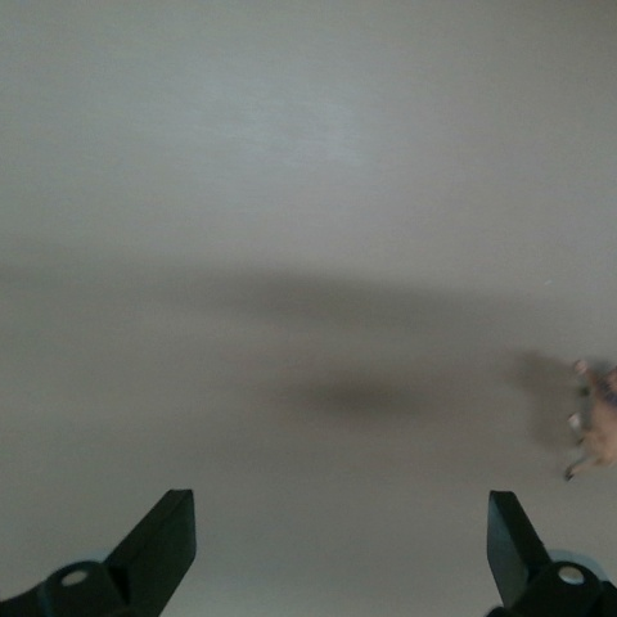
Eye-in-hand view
the lion statue at 609,418 sideways correction (inches; positive means right) = +7.8
the lion statue at 609,418 depth value (inches) = 15.6
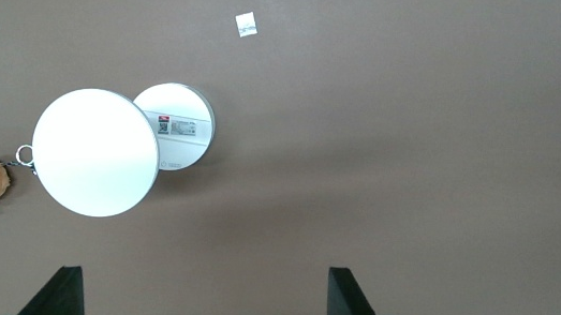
the small white scrap at 247,24 sideways correction (inches; use signs: + is right) = +1.1
the disc at 93,151 depth value (inches) = 14.5
